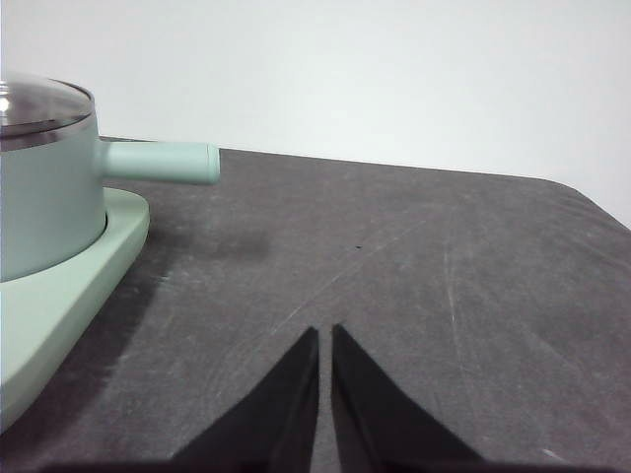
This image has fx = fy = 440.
[request] Figure out the depth difference between point x=100, y=32 and the closer steamer at pixel x=44, y=187
Measure in cm.
[reply] 37.9 cm
[request] What's the distance from my viewpoint to point x=437, y=432 in cm?
[reply] 7.3 cm
[request] what's the real distance point x=437, y=432 to the steamer at pixel x=44, y=187
Measure in cm.
[reply] 27.3 cm
[request] Which sits in front relative to the camera, point x=29, y=240 or point x=502, y=115?
[reply] point x=29, y=240
[request] Who is nearer to the camera, point x=66, y=418 or point x=440, y=36?
[reply] point x=66, y=418
[request] Straight-line distance, point x=66, y=418 to point x=29, y=240 in cm?
[reply] 10.6 cm
